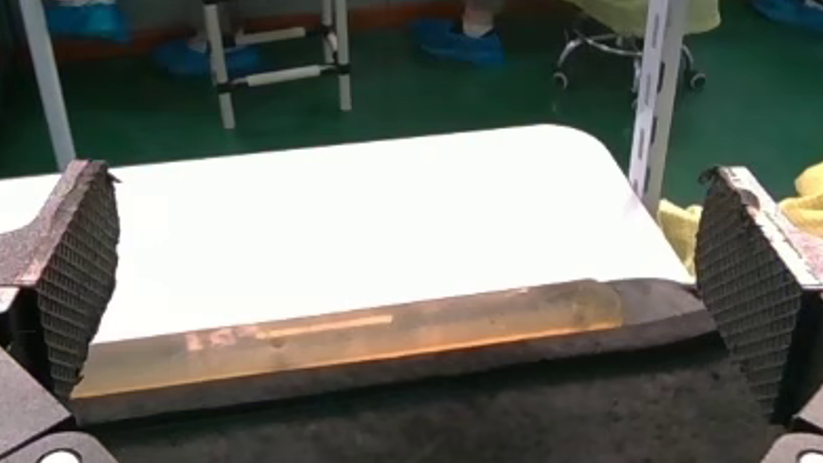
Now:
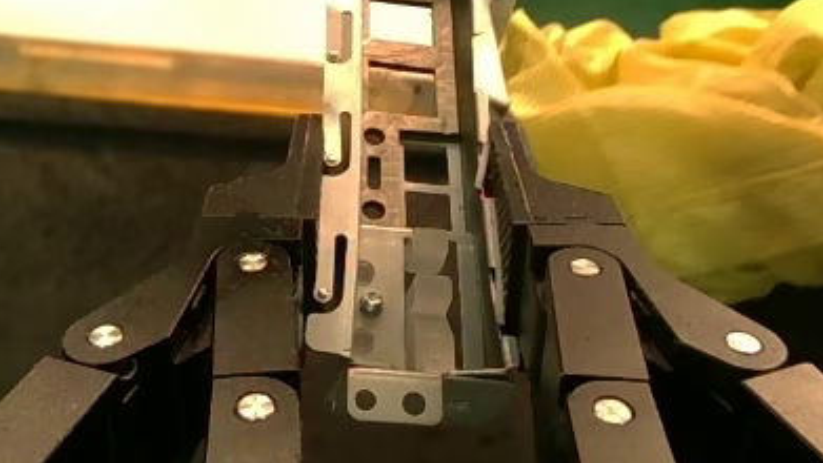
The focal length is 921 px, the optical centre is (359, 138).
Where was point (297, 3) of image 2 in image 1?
[474, 238]
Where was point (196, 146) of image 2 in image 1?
[443, 388]
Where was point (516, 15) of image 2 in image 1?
[663, 204]
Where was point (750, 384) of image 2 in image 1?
on the gripper
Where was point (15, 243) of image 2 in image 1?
out of view
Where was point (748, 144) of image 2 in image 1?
out of view
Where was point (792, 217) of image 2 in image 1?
out of view
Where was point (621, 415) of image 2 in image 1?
on the gripper
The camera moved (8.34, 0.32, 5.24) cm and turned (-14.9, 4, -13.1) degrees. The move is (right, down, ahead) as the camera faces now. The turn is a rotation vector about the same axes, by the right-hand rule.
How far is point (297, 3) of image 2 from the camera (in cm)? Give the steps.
Same point in image 1: (474, 238)
Lens distortion: small
Without the rotation = (474, 238) rotated by (14.9, -4, 13.1) degrees = (411, 15)
Shift in x = 411 - 297 = 114 px
Pixels from centre = 411 - 359 = 52 px
Depth = (focal length × move right - pixels from centre × move ahead) / shift = (921 × 8.34 - 52 × 5.24) / 114 = (7681.14 - 272.48) / 114 = 7408.66 / 114 = 65.0 cm
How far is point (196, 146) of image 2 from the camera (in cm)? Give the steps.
Same point in image 1: (443, 388)
Lens distortion: small
Without the rotation = (443, 388) rotated by (14.9, -4, 13.1) degrees = (347, 149)
Shift in x = 347 - 196 = 151 px
Pixels from centre = 347 - 359 = -12 px
Depth = (focal length × move right - pixels from centre × move ahead) / shift = (921 × 8.34 - (-12) × 5.24) / 151 = (7681.14 - (-62.88)) / 151 = 7744.02 / 151 = 51.3 cm
